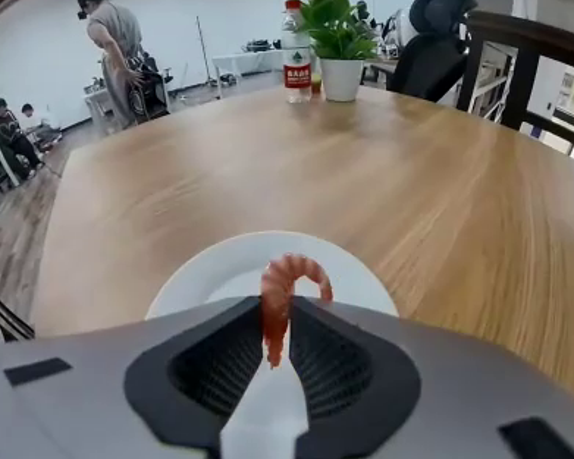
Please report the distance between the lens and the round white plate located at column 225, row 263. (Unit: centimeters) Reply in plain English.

I'd say 17.0 cm.

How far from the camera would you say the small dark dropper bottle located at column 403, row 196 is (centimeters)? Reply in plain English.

This photo doesn't show any small dark dropper bottle.

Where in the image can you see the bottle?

column 300, row 59

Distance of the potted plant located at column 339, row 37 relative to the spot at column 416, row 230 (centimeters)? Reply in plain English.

Around 44.3 cm.

